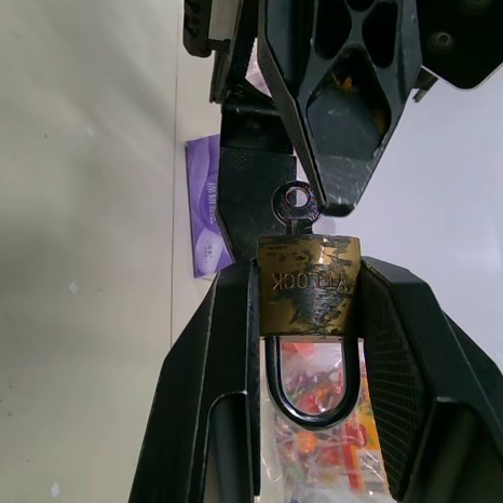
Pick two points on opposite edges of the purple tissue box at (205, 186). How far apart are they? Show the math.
Actual size: about 12.6 cm
Opposite edges: (201, 138), (213, 272)
Size in the image = sqrt((213 - 201)^2 + (272 - 138)^2) = 135 px
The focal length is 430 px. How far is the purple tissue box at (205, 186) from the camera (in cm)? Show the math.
Depth = focal length * actual size / size in the image = 430 * 12.6 / 135 = 40.1 cm
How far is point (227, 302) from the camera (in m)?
0.08
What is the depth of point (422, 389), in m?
0.06
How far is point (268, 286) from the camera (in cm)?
9.4
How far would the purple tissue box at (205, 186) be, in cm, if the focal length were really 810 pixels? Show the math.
Depth = focal length * actual size / size in the image = 810 * 12.6 / 135 = 75.6 cm
